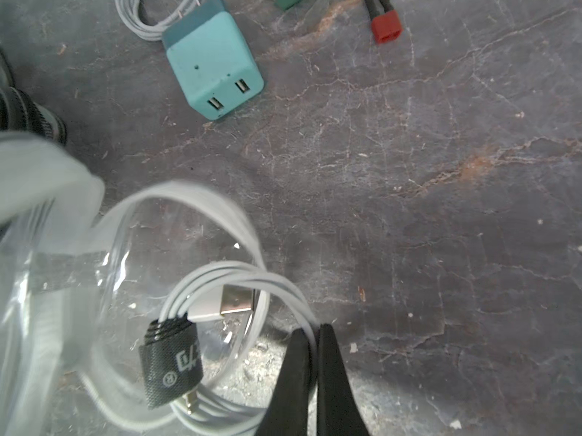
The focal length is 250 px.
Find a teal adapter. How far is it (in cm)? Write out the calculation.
Location: (211, 59)
Endpoints: (176, 77), (246, 42)
Apparent span = sqrt((246 - 176)^2 + (77 - 42)^2) = 78 px
True span: about 4.1 cm
Distance = focal length * true span / apparent span = 250 * 4.1 / 78 = 13.1 cm
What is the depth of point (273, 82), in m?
0.151
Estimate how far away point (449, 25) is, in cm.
13.4
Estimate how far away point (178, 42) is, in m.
0.134
